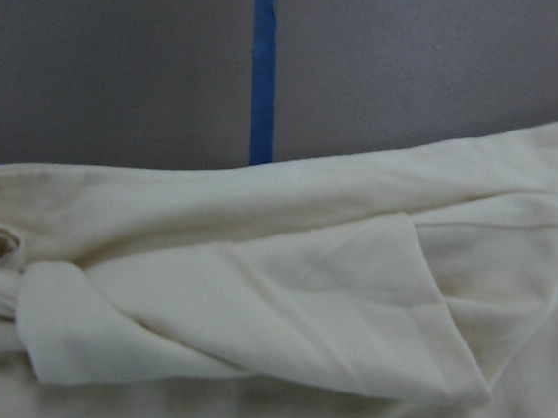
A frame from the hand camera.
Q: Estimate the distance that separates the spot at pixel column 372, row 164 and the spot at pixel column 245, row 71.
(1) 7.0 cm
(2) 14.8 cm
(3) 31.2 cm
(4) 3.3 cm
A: (1)
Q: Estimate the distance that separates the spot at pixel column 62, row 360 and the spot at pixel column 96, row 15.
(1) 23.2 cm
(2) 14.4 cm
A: (2)
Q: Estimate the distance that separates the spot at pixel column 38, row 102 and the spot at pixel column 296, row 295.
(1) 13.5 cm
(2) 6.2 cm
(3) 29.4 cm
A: (1)
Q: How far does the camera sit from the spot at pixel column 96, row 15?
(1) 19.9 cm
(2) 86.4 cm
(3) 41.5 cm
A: (1)
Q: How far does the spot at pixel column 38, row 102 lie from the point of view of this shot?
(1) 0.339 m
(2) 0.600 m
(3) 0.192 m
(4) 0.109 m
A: (3)
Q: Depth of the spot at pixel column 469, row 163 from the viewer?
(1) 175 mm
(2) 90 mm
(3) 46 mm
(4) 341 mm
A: (1)
